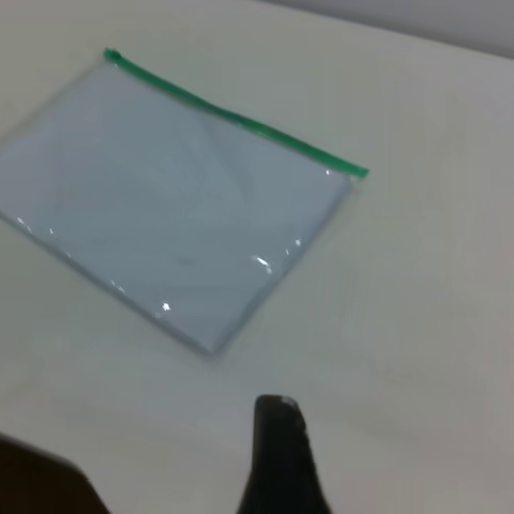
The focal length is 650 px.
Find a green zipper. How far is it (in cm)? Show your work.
Location: (112, 56)
Edge pixels: (103, 54), (364, 176)
Size in pixels = sqrt((364 - 103)**2 + (176 - 54)**2) = 288 px
Actual size ~ 29.6 cm
Depth = focal length * actual size / size in pixels = 650 * 29.6 / 288 = 66.8 cm
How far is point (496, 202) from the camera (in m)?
0.562
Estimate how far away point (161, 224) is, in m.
0.564
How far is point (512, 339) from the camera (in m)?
0.493
